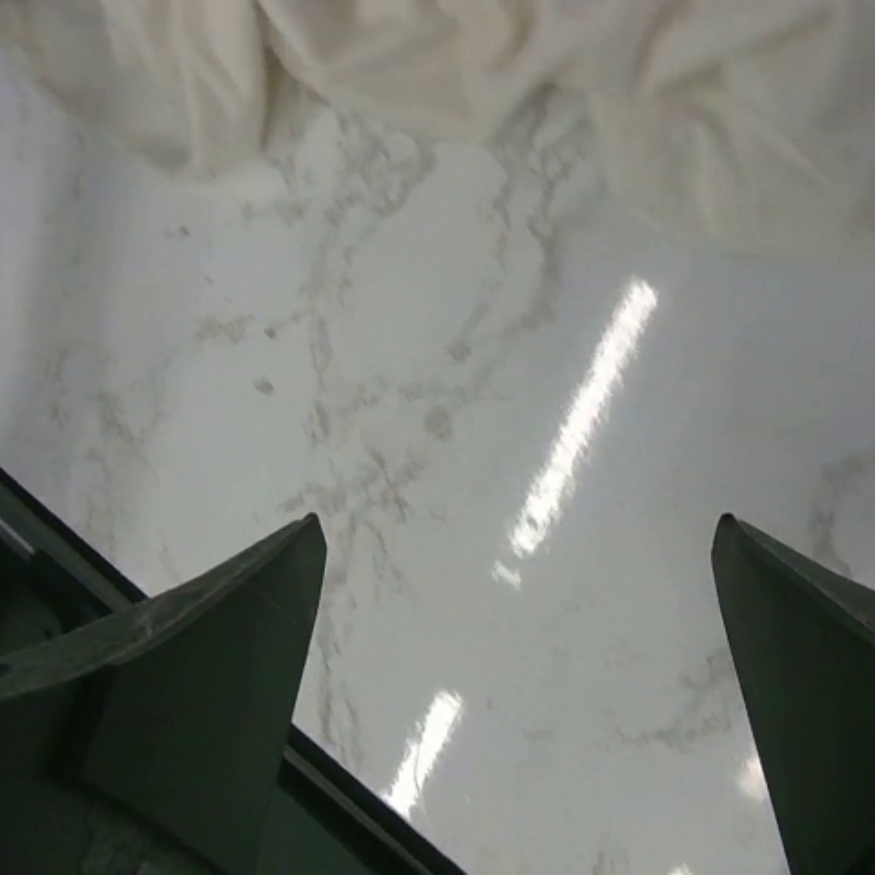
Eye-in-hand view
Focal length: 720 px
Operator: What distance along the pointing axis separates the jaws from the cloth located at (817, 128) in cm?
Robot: Around 13.0 centimetres forward.
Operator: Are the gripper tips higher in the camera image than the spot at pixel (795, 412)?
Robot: No.
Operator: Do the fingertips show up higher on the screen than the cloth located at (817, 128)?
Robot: No.
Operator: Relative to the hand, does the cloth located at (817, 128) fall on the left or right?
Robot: I'm going with right.
